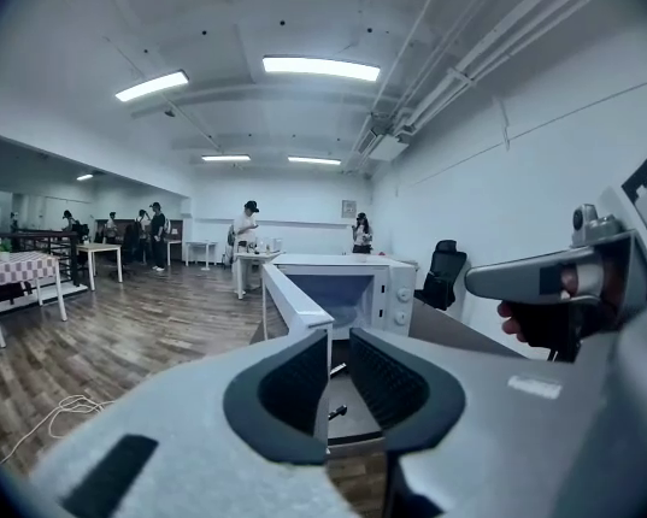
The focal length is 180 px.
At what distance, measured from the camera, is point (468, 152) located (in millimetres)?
1653

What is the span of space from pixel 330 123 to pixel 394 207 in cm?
224.3

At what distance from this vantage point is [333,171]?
5067 millimetres

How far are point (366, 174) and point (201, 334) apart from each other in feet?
18.16

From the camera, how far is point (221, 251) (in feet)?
16.97

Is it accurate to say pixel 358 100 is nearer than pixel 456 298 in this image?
No

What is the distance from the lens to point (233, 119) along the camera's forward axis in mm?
2930

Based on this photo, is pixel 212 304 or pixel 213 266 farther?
pixel 213 266

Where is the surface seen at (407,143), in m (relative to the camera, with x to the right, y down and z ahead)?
(1.480, -2.014, 2.646)

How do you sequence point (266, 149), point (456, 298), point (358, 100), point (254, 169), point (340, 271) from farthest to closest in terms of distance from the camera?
point (254, 169) > point (266, 149) > point (358, 100) > point (456, 298) > point (340, 271)

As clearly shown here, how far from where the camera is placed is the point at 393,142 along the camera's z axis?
2.70 meters

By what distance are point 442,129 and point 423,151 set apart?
564mm

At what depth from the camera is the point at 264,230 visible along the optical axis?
17.108ft

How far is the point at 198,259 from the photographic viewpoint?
16.765ft

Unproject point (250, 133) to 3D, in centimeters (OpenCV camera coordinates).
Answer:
(-172.7, -286.5, 347.6)

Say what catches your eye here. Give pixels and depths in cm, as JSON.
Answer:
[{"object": "door", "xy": [293, 298], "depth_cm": 22.6}]

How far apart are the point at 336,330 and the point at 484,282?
1.590 ft

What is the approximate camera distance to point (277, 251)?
309.2 centimetres
